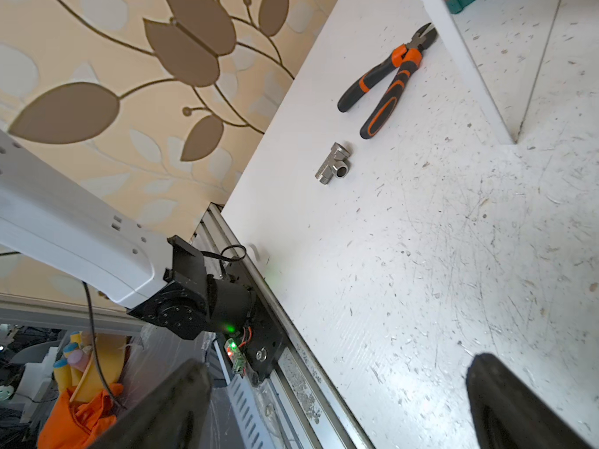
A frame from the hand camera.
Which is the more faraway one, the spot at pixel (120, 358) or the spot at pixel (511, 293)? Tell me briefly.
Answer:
The spot at pixel (120, 358) is deeper.
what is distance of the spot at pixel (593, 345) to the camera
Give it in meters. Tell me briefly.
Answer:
Somewhere near 0.167 meters.
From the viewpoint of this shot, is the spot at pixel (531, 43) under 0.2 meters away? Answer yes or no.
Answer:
no
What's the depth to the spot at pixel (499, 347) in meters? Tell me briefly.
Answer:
That's 0.204 meters.
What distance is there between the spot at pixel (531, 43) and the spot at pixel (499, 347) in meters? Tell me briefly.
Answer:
Close to 0.260 meters.
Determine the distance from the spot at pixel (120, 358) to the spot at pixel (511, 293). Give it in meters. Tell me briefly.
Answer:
Somewhere around 0.772 meters.
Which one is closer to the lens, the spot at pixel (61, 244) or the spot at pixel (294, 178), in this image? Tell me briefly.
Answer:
The spot at pixel (61, 244) is closer to the camera.
